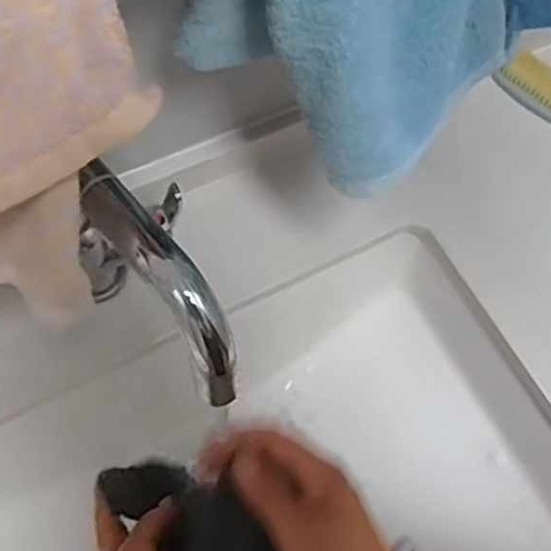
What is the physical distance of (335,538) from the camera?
39.3 cm

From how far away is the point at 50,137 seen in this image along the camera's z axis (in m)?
0.268

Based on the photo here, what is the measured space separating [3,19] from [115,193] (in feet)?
0.349

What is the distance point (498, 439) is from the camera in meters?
0.617

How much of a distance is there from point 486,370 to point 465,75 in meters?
0.285

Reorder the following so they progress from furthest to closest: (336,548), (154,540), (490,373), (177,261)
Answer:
1. (490,373)
2. (154,540)
3. (336,548)
4. (177,261)

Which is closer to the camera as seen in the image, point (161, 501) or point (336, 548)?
point (336, 548)

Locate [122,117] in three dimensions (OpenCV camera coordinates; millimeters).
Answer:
(-58, -60, 265)

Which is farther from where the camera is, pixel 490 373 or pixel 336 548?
pixel 490 373

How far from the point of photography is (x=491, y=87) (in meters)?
0.663

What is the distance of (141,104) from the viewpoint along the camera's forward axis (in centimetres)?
27.0

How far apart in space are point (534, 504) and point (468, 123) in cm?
34.2

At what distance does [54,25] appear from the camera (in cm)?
24.8

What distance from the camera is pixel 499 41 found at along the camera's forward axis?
0.407 metres

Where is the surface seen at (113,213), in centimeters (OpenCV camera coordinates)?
(-7.6, -3.0, 32.9)

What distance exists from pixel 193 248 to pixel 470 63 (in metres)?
0.292

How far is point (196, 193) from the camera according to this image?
1.970ft

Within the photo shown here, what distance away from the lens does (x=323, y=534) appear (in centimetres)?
39.4

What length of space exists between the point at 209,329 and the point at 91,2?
14.6cm

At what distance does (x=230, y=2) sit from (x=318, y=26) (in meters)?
0.054

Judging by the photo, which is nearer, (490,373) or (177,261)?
(177,261)

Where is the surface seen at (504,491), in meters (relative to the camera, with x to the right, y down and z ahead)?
(0.194, 0.181, 0.610)

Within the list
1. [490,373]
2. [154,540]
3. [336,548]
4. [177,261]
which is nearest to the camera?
[177,261]
